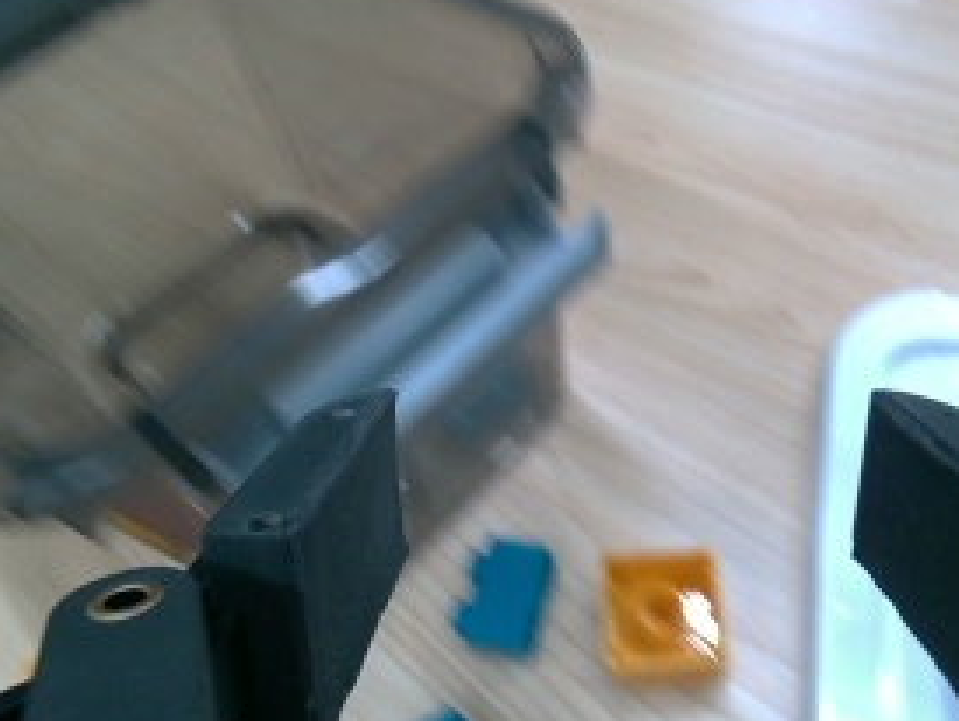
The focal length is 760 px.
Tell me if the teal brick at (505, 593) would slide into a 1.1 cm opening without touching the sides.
no

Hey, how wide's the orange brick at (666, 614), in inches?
1.3 in

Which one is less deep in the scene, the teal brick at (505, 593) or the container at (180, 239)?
the teal brick

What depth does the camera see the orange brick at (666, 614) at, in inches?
8.2 in

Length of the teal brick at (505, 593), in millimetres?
32 mm

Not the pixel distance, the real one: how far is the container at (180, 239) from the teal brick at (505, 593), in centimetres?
24.9 cm

